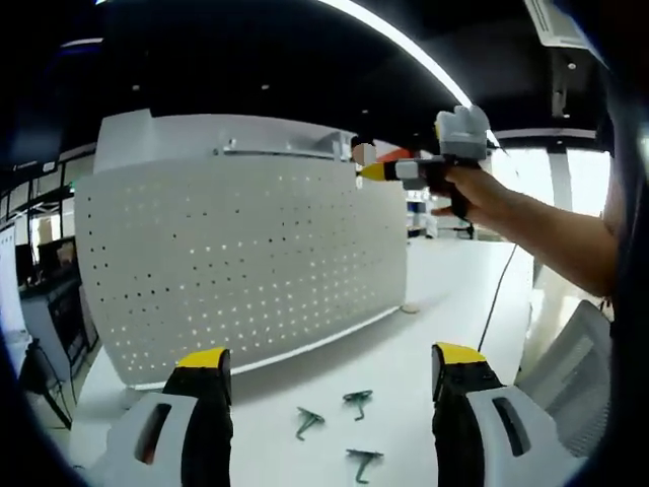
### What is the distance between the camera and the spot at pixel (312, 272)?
0.4 m.

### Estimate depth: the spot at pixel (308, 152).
2.6 m.

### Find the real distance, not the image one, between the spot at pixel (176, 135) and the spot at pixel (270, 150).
1.3 m.

